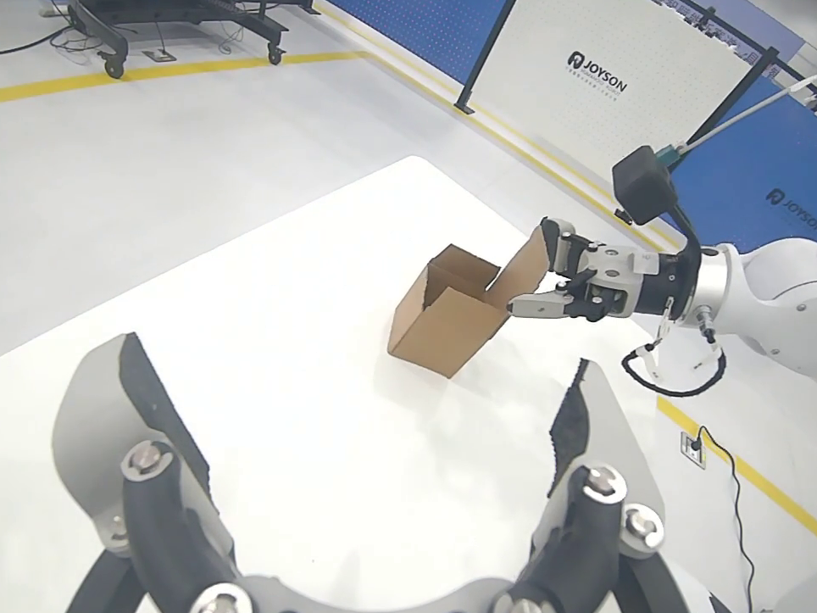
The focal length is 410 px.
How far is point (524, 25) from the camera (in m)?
2.551
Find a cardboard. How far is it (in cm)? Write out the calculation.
Location: (455, 306)
Edge pixels: (430, 259), (501, 325)
Span in pixels = √((501 - 430)² + (325 - 259)²) = 97 px
Actual span ≈ 10.5 cm
Distance from the camera = focal length × actual span / span in pixels = 410 × 10.5 / 97 = 44.4 cm
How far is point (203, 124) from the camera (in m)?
1.692
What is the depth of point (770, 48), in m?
1.946
